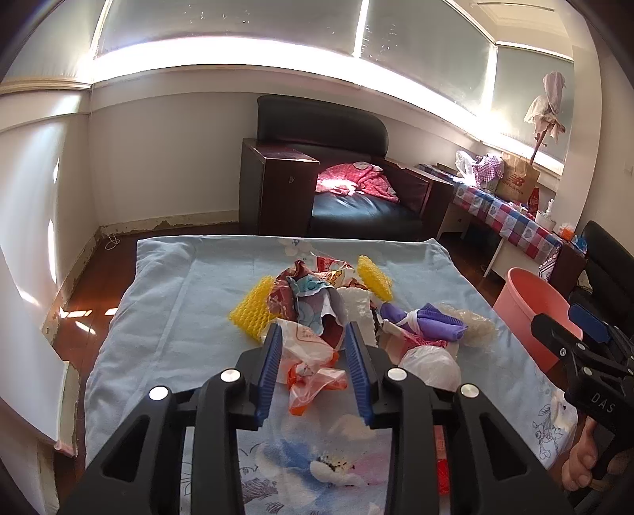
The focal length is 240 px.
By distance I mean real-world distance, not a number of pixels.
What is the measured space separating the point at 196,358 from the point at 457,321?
25.7 centimetres

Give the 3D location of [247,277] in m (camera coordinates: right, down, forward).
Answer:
(-0.087, 0.011, 0.304)

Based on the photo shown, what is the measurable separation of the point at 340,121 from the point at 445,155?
3.895 feet

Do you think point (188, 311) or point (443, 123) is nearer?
point (188, 311)

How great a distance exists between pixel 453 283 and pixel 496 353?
149mm

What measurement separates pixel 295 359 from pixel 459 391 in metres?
0.14

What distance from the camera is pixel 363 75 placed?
1.16 metres

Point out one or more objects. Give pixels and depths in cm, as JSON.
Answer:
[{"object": "orange-and-white thin plastic bag", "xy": [313, 369], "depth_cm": 17.2}]

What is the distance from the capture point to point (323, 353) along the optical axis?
183 mm

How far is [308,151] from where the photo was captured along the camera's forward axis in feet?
3.79

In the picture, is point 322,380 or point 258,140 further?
point 258,140

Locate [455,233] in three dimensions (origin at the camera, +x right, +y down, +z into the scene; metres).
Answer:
(1.253, -0.323, 1.914)

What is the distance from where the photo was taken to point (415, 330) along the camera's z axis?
23.1 centimetres

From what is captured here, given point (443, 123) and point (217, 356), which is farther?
point (443, 123)

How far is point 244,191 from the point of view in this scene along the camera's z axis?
1.10 meters

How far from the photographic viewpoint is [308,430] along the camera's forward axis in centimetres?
16.0

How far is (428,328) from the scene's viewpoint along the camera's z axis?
0.713 feet

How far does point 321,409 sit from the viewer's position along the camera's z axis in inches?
7.03
